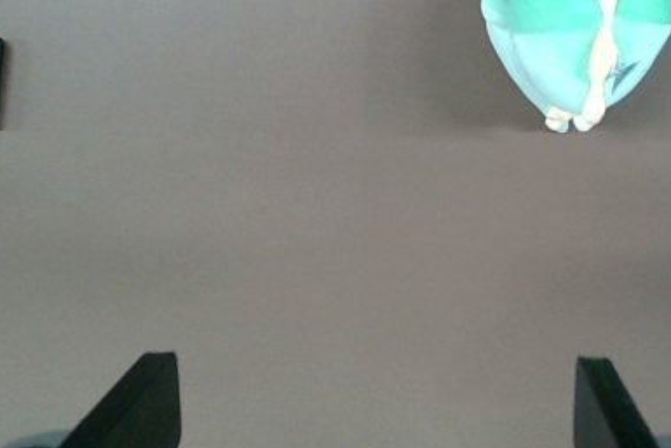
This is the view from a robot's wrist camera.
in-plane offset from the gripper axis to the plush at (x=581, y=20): 10.5cm to the right and 9.6cm up
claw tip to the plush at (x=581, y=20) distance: 28.9cm
